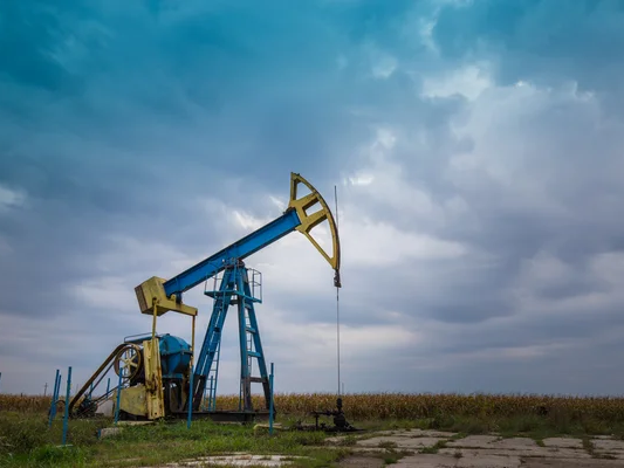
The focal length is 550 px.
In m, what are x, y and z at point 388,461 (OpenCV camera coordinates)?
(1.01, 3.03, 7.37)

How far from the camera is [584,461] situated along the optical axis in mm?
7832

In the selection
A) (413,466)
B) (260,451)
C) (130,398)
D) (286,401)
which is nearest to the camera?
(413,466)

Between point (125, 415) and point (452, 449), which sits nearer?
point (452, 449)

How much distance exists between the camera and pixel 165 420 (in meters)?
14.1

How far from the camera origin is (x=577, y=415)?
52.5ft

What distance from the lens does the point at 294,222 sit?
1445 cm

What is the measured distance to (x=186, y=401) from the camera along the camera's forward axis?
49.9 ft

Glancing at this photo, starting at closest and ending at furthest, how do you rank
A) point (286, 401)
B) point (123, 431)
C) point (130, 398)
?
point (123, 431) < point (130, 398) < point (286, 401)

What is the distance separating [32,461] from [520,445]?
26.1ft

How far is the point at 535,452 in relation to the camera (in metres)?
8.88

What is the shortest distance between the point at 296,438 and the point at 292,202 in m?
6.49

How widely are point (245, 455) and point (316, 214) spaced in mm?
7528

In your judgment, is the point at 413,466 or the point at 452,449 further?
the point at 452,449

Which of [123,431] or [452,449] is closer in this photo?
[452,449]

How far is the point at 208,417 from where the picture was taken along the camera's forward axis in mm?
13481

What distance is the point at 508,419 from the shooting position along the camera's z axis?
1513 centimetres

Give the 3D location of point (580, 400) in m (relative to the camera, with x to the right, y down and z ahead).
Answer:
(9.28, 5.78, 19.23)

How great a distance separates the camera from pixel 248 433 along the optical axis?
11.0m

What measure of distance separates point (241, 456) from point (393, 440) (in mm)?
3788

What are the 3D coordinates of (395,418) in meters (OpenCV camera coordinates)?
(2.63, 5.84, 17.56)

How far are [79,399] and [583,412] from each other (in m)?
15.0

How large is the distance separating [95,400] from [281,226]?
302 inches
